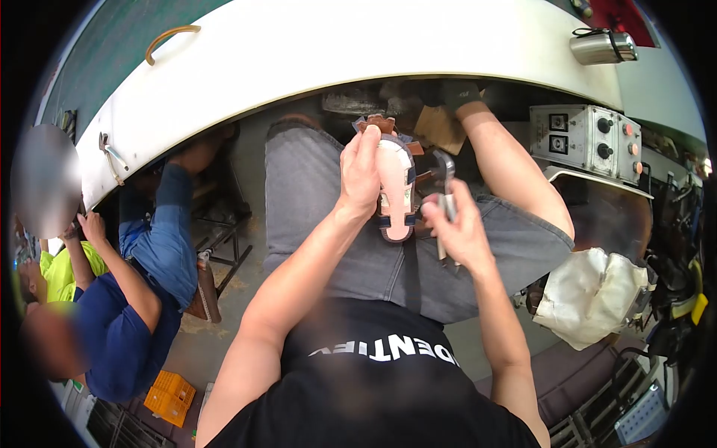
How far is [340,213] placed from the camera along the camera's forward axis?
0.949ft

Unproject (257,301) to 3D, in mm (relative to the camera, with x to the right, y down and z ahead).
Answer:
(-158, 102, 292)

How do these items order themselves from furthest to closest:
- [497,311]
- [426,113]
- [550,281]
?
[426,113] → [550,281] → [497,311]

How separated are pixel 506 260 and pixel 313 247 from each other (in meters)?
0.316

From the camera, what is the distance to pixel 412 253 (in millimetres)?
400

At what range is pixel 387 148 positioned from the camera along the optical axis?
0.287 meters

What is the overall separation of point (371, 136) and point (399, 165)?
5.6cm

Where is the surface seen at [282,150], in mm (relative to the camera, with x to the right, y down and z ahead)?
(-152, -142, 372)

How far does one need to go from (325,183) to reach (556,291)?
1.574ft

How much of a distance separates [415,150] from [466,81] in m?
0.287

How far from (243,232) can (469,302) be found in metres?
1.120

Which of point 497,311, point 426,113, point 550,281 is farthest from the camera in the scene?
point 426,113

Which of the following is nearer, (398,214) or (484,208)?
(398,214)

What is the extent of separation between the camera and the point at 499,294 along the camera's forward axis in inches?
11.64

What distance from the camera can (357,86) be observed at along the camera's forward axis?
2.626ft

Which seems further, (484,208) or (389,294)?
(484,208)

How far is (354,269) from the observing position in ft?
1.262

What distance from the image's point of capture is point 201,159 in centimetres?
66.3

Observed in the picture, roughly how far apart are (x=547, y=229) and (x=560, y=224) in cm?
3.0

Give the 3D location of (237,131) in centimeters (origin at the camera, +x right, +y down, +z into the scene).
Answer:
(-62.6, -48.0, 90.6)

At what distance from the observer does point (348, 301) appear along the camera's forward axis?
1.149ft

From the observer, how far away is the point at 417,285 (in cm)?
36.9
